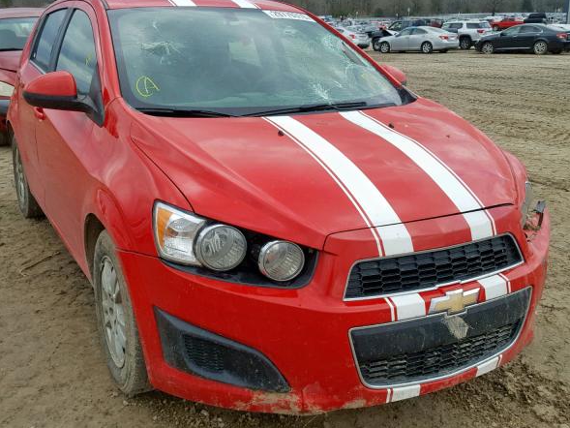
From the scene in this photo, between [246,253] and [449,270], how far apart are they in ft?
2.31

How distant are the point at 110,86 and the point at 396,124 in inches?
51.1

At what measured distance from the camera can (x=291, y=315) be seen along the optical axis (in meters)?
2.00

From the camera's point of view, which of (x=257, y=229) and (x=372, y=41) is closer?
(x=257, y=229)

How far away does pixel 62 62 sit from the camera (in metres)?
3.62

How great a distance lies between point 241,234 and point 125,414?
3.30 ft

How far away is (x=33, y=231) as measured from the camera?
4623 mm

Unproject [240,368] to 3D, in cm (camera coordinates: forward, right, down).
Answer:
(209, -15, 52)

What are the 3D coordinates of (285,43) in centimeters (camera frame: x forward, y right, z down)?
(345, 0, -94)

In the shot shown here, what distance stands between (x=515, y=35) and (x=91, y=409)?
87.4 feet

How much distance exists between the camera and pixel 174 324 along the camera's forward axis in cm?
212

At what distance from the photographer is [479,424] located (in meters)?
2.50

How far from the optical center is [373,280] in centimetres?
206

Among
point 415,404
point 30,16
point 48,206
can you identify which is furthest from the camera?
point 30,16

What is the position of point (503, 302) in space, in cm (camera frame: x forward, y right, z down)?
(226, 79, 32)

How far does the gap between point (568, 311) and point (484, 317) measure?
1497 millimetres

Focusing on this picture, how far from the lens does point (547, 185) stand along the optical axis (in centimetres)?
587

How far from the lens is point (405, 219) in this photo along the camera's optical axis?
212 centimetres

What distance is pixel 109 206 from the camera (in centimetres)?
239

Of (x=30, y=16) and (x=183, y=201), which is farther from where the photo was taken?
(x=30, y=16)

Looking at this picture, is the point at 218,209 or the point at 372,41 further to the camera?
the point at 372,41

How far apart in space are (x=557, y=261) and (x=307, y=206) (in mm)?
2638

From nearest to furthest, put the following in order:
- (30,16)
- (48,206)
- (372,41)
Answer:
(48,206) → (30,16) → (372,41)
